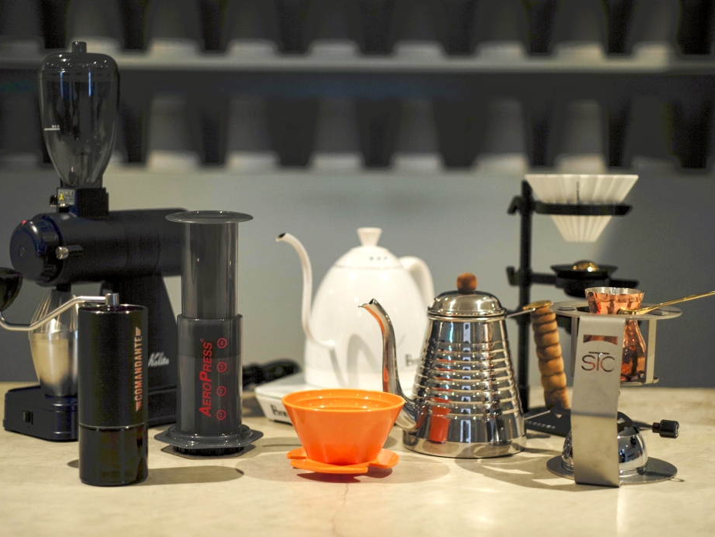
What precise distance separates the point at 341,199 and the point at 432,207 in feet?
0.60

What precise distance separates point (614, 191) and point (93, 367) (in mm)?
745

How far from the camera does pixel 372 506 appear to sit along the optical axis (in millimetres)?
924

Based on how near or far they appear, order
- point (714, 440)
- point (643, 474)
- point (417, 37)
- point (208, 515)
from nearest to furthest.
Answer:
point (208, 515) → point (643, 474) → point (714, 440) → point (417, 37)

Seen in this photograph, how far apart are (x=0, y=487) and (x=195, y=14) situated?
93cm

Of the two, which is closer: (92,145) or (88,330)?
(88,330)

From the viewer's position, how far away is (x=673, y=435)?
1.05m

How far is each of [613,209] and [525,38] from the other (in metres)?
0.51

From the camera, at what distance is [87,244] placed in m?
1.15

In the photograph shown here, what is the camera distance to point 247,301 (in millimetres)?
1754

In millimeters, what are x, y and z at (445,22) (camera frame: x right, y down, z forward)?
(164, -458, 1605)

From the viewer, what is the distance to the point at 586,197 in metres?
1.23

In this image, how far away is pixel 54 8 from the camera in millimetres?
1644

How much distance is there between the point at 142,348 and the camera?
975 millimetres

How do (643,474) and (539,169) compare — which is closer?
(643,474)

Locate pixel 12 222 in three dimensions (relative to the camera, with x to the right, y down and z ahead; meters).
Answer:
(-0.68, -0.09, 1.69)

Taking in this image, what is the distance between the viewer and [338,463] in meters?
1.01

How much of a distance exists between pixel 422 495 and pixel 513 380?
0.24 metres

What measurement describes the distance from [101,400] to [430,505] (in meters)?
0.38

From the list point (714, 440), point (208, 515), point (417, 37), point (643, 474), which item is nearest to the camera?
point (208, 515)

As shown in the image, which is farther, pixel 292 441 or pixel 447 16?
pixel 447 16

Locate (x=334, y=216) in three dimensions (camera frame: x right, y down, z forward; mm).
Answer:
(-46, -105, 1724)

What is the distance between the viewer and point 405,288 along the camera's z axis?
1.30 m
